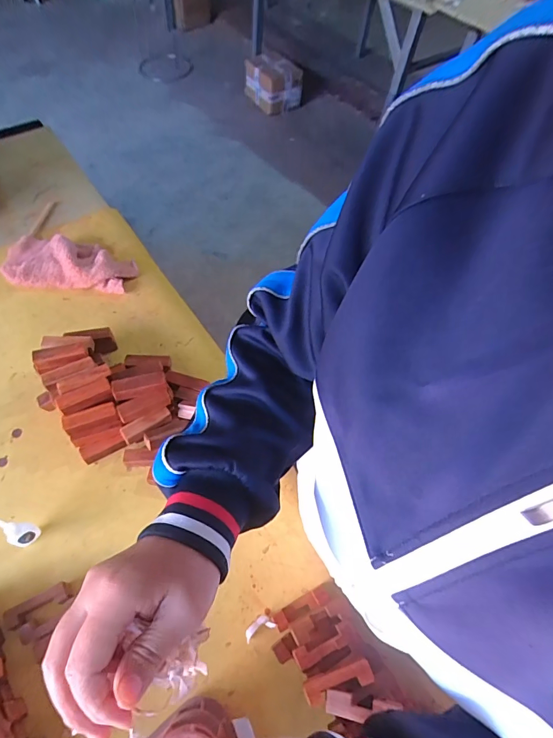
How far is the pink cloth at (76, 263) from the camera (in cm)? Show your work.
Edge pixels: (1, 264), (137, 275)
Physical size ≈ 27.4 cm
Size in pixels = √((137 - 1)² + (275 - 264)²) = 136 px
Focal length ≈ 400 px
Depth = focal length × physical size / size in pixels = 400 × 27.4 / 136 = 80.6 cm
